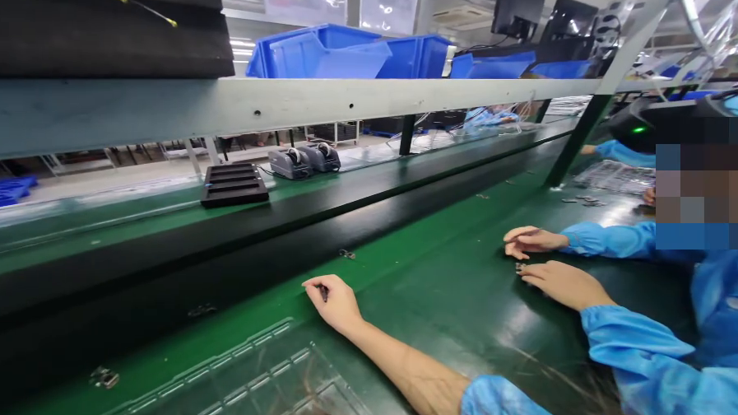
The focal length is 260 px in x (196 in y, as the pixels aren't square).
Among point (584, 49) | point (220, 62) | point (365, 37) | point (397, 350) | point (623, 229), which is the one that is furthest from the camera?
point (584, 49)

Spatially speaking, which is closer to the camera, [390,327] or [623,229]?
[390,327]

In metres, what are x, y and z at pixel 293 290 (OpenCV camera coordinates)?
(-0.150, 0.216, 0.503)

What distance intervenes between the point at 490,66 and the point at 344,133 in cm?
379.7

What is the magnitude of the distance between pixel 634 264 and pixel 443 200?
1.590 ft

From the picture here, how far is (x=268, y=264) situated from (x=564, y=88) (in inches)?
35.40

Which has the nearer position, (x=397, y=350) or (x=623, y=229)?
(x=397, y=350)

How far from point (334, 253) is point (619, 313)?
1.572 feet

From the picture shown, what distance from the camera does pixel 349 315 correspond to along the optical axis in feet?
1.334

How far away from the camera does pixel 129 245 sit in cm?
60.3

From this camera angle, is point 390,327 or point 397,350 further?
point 390,327

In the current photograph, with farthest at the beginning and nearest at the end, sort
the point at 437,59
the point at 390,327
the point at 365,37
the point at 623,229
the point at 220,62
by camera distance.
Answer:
the point at 437,59, the point at 623,229, the point at 365,37, the point at 390,327, the point at 220,62

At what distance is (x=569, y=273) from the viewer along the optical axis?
0.531m

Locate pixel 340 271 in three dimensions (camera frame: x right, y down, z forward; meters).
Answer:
(-0.065, 0.182, 0.565)

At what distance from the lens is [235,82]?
170 mm

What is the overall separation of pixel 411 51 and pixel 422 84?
50.6 centimetres

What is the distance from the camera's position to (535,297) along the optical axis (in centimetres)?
53.8

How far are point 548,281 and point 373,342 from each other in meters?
0.352

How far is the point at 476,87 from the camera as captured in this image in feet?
1.300

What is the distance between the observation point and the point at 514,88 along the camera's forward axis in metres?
0.482

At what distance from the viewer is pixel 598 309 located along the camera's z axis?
0.457 m

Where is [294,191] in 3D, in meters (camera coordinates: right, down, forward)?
(-0.311, -0.090, 1.033)

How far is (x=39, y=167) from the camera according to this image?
2913 mm
